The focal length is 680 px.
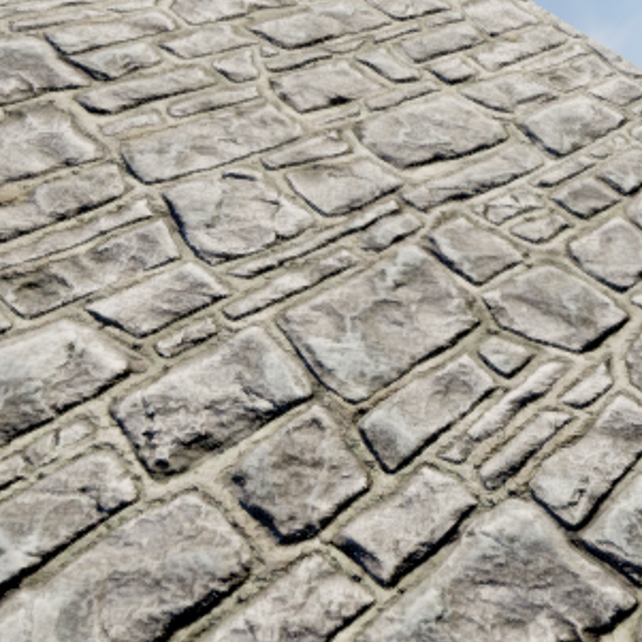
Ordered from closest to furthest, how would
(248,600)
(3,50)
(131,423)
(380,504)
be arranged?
(248,600) < (380,504) < (131,423) < (3,50)

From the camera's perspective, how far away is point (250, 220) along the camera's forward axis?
330cm

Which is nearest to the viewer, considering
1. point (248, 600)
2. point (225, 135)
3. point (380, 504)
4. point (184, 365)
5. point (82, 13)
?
point (248, 600)

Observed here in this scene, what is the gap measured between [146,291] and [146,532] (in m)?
1.06

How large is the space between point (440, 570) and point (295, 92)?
291 cm

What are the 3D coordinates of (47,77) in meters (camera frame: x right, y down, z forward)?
(-1.33, -1.21, 3.95)

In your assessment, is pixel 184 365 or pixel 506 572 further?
pixel 184 365

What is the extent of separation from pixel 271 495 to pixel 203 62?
281 cm

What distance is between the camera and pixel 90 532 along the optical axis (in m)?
2.23

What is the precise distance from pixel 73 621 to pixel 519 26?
481 cm

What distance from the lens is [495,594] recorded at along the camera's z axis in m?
2.10

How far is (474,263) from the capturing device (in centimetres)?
322

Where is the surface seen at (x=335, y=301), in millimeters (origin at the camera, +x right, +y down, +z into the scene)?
(82, -75, 2979)

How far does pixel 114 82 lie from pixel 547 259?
245 cm

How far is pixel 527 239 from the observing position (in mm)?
3371

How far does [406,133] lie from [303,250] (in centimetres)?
119

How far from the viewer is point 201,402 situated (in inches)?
102

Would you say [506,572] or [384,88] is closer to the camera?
[506,572]

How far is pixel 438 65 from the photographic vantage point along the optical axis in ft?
14.8

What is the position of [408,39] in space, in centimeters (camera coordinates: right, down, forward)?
(62, -188, 472)

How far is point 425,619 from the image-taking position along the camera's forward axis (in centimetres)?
205

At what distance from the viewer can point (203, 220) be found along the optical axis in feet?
10.7

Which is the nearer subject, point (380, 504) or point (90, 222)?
point (380, 504)
